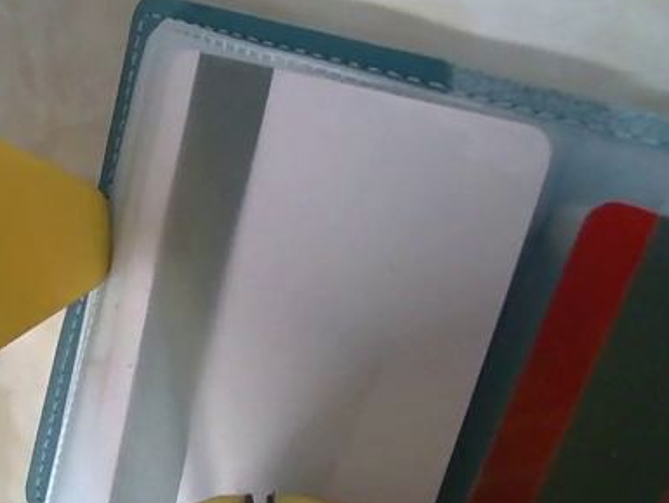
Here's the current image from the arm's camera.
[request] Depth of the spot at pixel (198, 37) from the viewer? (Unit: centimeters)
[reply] Depth: 10.5 cm.
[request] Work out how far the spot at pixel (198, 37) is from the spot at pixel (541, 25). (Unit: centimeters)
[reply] I'd say 5.0 cm.
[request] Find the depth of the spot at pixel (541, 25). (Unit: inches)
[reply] Maybe 3.5 in.
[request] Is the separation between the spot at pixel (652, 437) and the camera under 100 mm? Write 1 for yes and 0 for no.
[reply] 1
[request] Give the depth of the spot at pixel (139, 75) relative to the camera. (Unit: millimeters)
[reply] Maybe 108 mm.
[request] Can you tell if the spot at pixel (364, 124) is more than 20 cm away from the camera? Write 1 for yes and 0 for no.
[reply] 0
